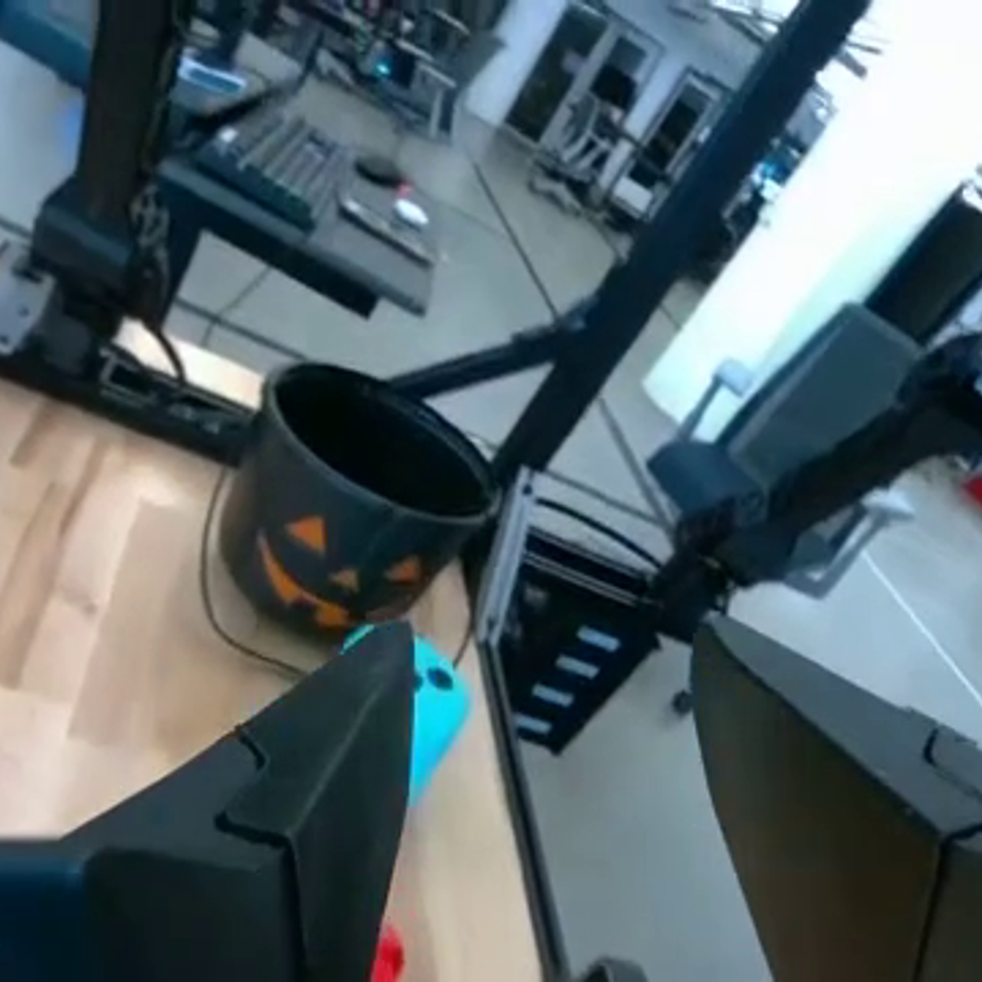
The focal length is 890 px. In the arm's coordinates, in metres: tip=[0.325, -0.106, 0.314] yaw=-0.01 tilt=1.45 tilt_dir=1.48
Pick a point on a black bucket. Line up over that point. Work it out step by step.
Black bucket: at (361, 495)
Spot straight below the gripper: below the picture
Offset right in the picture: about 0.018 m
Offset up in the picture: about 0.370 m
Picture right, in the arm's axes = (cos(yaw), sin(yaw)) = (cos(-0.01), sin(-0.01)) = (1.000, -0.010)
Picture up, in the arm's axes = (-sin(yaw), cos(yaw)) = (0.010, 1.000)
Move = offset right * picture right + offset up * picture up = 0.018 * (1.000, -0.010) + 0.370 * (0.010, 1.000) = (0.022, 0.370) m
Target = tip + move = (0.325, -0.106) + (0.022, 0.370) = (0.347, 0.264) m
Length of the move = sqrt(0.022^2 + 0.370^2) = 0.371 m
Lined up to begin with (within 0.02 m)? 0.371 >= 0.02, so no
